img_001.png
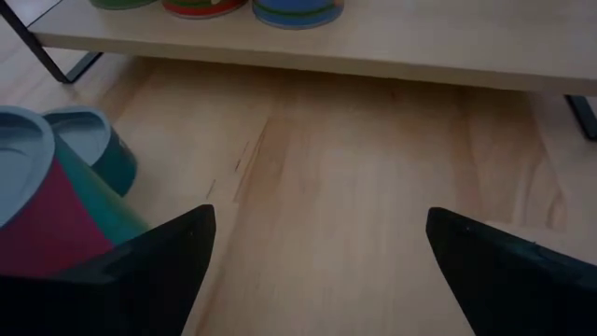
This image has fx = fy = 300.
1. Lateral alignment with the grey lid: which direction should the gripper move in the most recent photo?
Left.
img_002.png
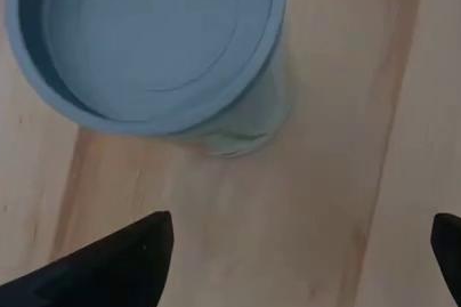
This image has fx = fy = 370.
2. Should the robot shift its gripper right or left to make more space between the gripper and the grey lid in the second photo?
Right.
